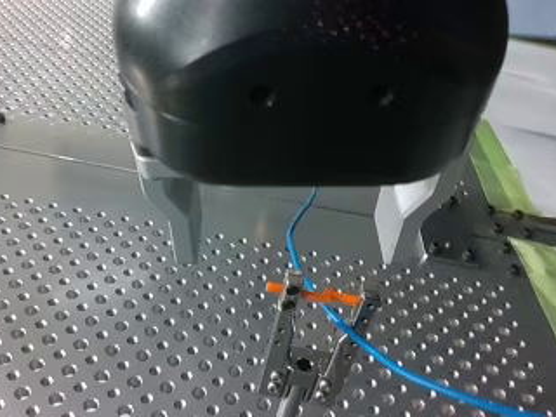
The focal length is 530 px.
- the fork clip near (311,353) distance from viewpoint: 0.207m
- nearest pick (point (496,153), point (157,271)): Point (157,271)
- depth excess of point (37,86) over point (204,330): 0.225m
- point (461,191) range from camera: 0.567m
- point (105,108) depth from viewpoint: 0.572m
